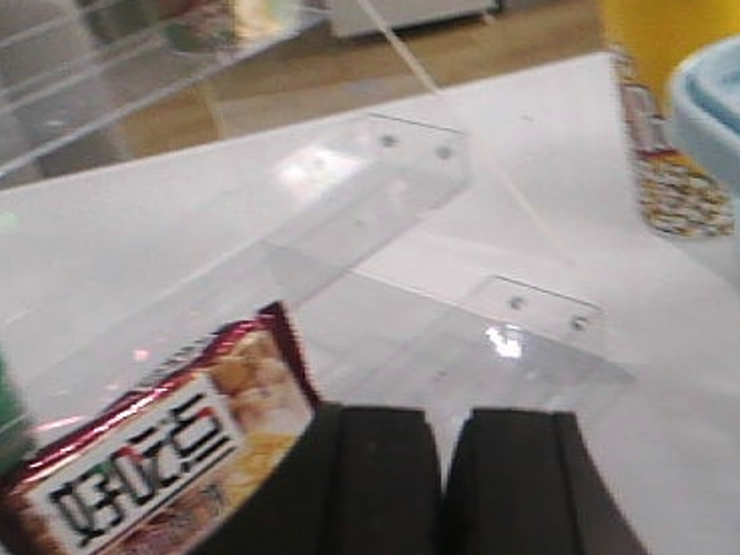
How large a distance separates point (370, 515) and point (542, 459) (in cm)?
2.0

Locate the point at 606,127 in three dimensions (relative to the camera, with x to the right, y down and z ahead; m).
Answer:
(0.197, -0.126, 0.806)

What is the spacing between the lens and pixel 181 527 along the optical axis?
391 mm

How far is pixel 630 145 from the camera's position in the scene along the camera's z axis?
63.8 centimetres

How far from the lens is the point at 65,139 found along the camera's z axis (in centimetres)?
46.1

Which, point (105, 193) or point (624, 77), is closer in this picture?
point (624, 77)

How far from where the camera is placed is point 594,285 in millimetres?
617

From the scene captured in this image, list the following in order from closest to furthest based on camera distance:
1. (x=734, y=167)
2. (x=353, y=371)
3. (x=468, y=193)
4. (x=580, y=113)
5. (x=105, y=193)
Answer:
(x=734, y=167), (x=353, y=371), (x=468, y=193), (x=580, y=113), (x=105, y=193)

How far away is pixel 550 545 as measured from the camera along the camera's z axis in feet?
0.29

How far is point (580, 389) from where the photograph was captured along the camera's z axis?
21.04 inches

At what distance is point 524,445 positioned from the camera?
4.12 inches

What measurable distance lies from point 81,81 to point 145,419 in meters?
0.17

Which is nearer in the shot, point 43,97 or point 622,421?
point 43,97

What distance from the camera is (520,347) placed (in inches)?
22.73

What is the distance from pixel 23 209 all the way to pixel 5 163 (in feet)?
1.61

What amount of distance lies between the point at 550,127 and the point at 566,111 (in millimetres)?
32

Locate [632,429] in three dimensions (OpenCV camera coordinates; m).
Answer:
(0.135, 0.078, 0.498)

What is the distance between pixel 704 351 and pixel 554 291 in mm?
112

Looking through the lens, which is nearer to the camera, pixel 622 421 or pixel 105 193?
pixel 622 421

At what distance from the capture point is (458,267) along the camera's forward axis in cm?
66.8

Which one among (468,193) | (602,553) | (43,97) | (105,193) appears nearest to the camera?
(602,553)

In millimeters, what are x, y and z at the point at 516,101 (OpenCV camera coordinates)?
(134, -162, 889)

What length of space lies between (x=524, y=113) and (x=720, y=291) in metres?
0.33
